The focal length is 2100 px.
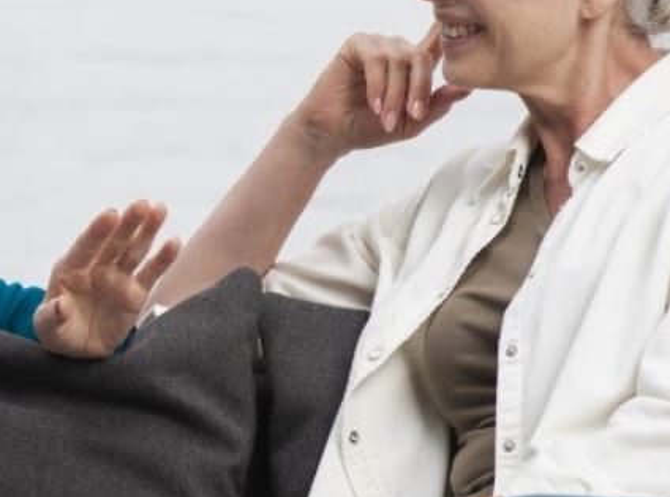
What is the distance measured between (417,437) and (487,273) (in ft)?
0.62

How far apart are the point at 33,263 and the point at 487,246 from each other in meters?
2.24

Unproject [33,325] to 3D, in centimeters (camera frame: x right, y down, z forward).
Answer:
(-33, 9, 231)

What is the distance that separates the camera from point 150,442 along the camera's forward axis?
2.26 meters

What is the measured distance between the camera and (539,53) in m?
2.24

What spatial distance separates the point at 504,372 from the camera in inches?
83.5

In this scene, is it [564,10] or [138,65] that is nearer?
[564,10]

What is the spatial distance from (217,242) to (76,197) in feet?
6.33

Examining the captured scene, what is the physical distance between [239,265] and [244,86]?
1980mm

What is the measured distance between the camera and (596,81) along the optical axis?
227cm

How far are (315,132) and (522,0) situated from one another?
0.36 meters

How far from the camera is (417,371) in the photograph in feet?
7.45

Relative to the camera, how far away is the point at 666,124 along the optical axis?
2.17 metres

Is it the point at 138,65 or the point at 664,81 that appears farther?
the point at 138,65

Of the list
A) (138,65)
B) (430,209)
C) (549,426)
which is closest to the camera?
(549,426)

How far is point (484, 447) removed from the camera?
2182 mm

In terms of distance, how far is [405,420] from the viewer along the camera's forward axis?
2.25m

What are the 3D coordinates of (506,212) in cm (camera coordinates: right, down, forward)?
(18, -4, 228)

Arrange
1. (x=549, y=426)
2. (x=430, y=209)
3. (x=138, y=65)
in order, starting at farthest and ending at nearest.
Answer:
(x=138, y=65) > (x=430, y=209) > (x=549, y=426)

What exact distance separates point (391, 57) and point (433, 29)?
8cm

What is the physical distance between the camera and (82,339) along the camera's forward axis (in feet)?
7.42

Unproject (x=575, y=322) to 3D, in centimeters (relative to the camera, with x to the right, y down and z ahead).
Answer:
(23, 7, 208)

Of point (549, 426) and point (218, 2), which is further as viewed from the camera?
point (218, 2)
